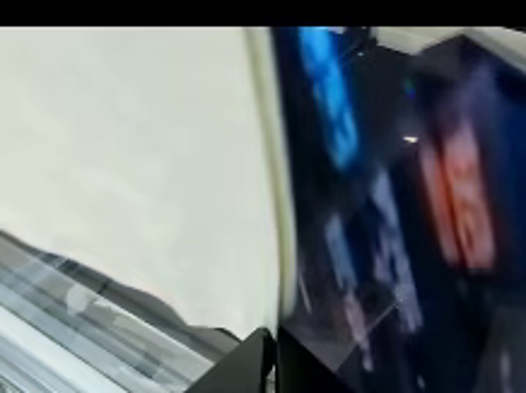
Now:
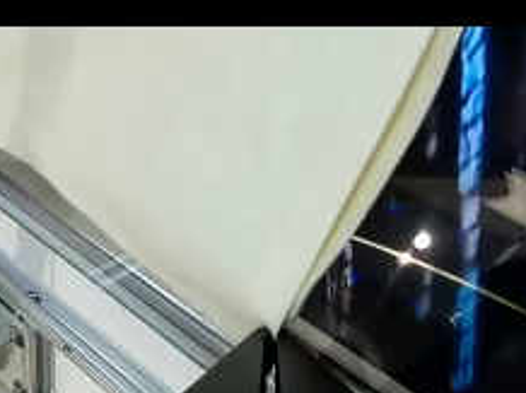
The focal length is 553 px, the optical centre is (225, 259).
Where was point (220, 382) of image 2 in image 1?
on the gripper
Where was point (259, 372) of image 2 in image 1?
on the gripper
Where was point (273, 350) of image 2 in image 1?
on the gripper
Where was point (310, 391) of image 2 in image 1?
on the gripper
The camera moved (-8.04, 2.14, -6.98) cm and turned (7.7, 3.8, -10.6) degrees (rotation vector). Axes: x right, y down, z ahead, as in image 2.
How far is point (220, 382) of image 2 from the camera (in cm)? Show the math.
Match in image 1: it moves with the camera, so can't triangulate
Depth ≈ 12.5 cm
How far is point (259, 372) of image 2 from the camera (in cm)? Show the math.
Match in image 1: it moves with the camera, so can't triangulate
Depth ≈ 13.3 cm
